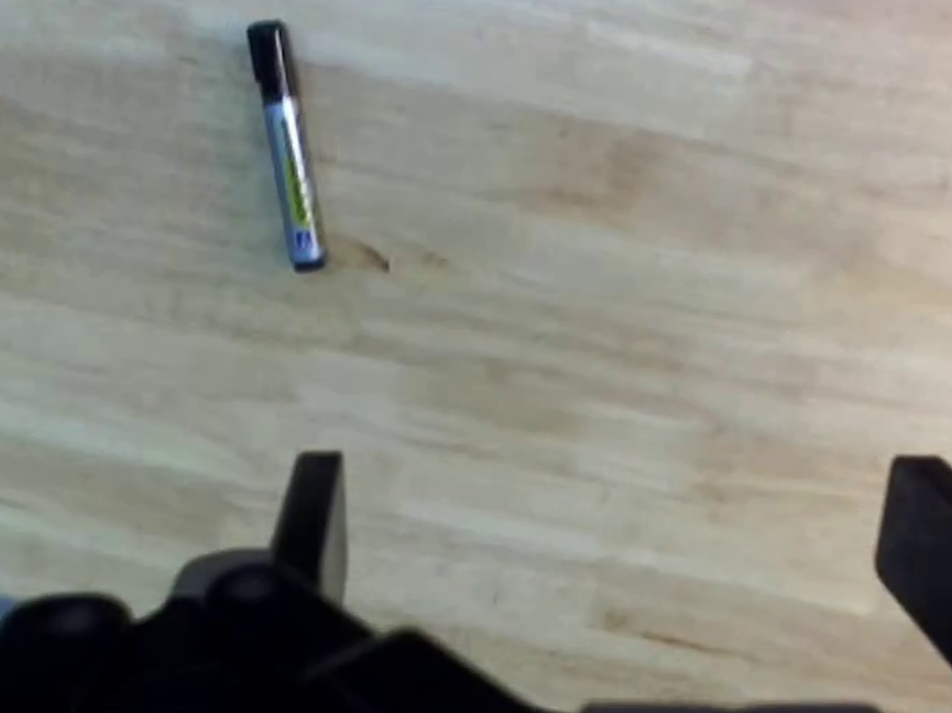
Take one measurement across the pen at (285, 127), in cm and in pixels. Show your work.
Actual size ≈ 12.5 cm
Edges: (265, 20), (312, 268)
Apparent size = √((312 − 265)² + (268 − 20)²) = 252 px
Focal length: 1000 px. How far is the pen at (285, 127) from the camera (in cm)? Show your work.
Distance = focal length × actual size ÷ apparent size = 1000 × 12.5 ÷ 252 = 49.6 cm
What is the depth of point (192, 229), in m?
0.548
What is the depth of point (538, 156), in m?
0.518
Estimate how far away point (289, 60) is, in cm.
50.4
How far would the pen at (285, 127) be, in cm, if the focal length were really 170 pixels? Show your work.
Distance = focal length × actual size ÷ apparent size = 170 × 12.5 ÷ 252 = 8.4 cm
